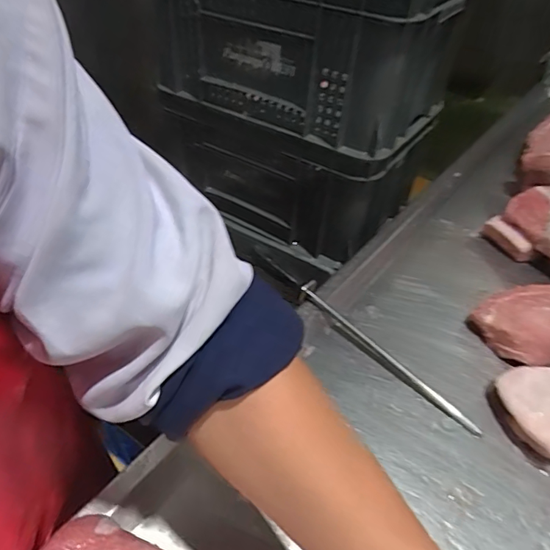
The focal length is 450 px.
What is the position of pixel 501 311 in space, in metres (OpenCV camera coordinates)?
(0.346, 0.056, 0.713)

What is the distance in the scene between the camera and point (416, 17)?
0.61 meters

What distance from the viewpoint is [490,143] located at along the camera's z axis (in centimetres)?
122.5

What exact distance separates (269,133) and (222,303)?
0.61 metres

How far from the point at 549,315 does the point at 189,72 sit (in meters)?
0.75

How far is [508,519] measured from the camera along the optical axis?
0.53m

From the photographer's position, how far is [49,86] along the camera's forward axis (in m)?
0.21

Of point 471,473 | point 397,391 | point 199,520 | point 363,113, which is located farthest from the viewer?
point 363,113

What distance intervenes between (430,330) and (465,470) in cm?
21.9

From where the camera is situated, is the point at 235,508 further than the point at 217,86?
No

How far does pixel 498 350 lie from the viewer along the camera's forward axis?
0.69 meters

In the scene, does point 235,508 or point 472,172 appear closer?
point 235,508

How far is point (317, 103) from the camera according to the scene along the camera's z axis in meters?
0.75

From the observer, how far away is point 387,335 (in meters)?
0.70

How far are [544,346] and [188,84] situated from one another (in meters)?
0.76

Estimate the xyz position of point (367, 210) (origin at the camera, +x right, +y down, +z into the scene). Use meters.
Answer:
(0.177, -0.126, 0.880)

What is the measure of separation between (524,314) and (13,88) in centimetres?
72.0

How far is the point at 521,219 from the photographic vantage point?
0.86 m

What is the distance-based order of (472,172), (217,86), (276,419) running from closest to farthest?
(276,419), (217,86), (472,172)

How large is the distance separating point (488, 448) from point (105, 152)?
1.899ft

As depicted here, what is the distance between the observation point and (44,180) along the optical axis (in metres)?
0.22

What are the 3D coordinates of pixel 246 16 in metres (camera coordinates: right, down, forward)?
(-0.048, -0.419, 0.724)

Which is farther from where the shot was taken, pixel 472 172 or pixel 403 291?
pixel 472 172
